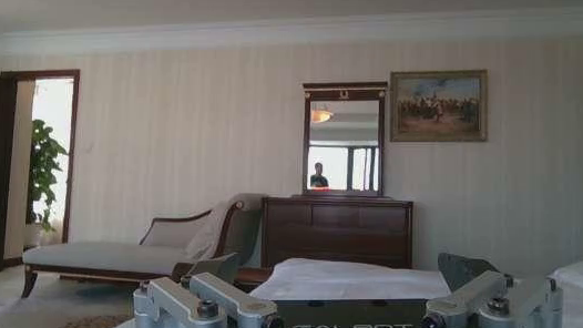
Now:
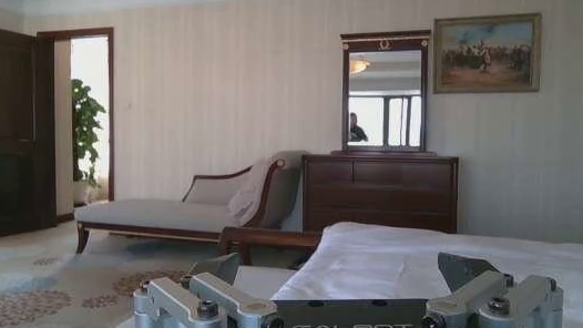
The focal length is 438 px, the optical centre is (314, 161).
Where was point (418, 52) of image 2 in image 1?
[376, 103]
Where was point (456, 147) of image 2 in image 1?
[411, 193]
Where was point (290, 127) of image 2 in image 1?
[252, 172]
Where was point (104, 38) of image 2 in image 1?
[70, 80]
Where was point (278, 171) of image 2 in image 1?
[238, 213]
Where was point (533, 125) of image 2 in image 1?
[483, 173]
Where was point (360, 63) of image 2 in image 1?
[324, 114]
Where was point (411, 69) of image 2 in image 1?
[369, 121]
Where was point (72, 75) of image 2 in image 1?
[34, 116]
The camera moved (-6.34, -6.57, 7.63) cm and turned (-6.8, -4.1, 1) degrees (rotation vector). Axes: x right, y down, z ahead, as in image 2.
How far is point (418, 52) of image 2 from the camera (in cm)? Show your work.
In image 1: (376, 103)
Lens distortion: small
Corrected for the turn = (376, 103) rotated by (6.8, 4.1, -1) degrees = (409, 46)
Shift in x = 409 - 418 = -9 px, too small to triangulate
Estimated depth ≈ 353.3 cm
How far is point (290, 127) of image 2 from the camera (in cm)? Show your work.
In image 1: (252, 172)
Lens distortion: small
Corrected for the turn = (252, 172) rotated by (6.8, 4.1, -1) degrees = (283, 121)
Shift in x = 283 - 290 = -7 px, too small to triangulate
Estimated depth ≈ 386.9 cm
